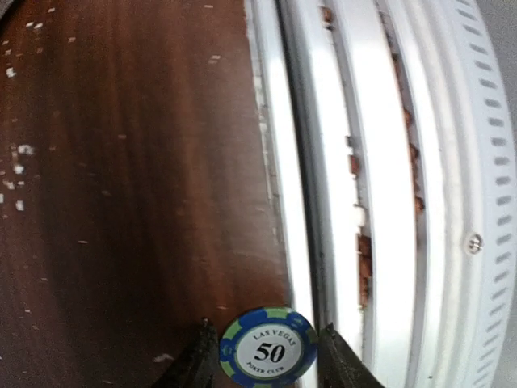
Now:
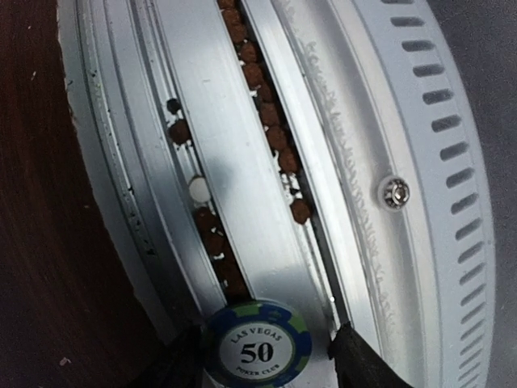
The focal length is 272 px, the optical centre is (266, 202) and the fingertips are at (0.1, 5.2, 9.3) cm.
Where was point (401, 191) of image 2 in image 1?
[477, 243]
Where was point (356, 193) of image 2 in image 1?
[452, 238]
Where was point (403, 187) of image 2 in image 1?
[479, 241]
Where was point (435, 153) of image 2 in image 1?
[494, 220]
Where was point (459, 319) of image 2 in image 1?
[483, 343]
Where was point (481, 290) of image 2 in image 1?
[499, 324]
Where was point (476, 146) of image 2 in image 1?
[515, 219]
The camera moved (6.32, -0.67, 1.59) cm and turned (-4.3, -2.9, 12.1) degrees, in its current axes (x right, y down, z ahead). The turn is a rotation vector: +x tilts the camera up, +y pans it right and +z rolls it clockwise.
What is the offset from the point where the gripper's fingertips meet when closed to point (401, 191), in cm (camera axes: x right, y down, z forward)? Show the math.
In image 1: (477, 243)
Lens distortion: too large to triangulate
Estimated depth ≈ 8.0 cm
Right of the camera ≈ 4.3 cm
Down from the camera ≈ -0.3 cm
From the fingertips = (right, down, depth) − fingertips = (4.3, -0.3, 8.0) − (0.1, 5.2, 9.3) = (4.2, -5.5, -1.3) cm
Between the fingers? no
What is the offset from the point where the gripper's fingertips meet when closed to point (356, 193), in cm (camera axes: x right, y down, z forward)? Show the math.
In image 1: (452, 238)
Lens distortion: too large to triangulate
Estimated depth ≈ 8.5 cm
Right of the camera = (x − centre x) × depth ÷ focal length = (356 − 266) × 8.5 ÷ 272 = 2.8 cm
Down from the camera = (y − centre y) × depth ÷ focal length = (193 − 202) × 8.5 ÷ 272 = -0.3 cm
From the fingertips = (right, down, depth) − fingertips = (2.8, -0.3, 8.5) − (0.1, 5.2, 9.3) = (2.7, -5.5, -0.8) cm
Between the fingers? no
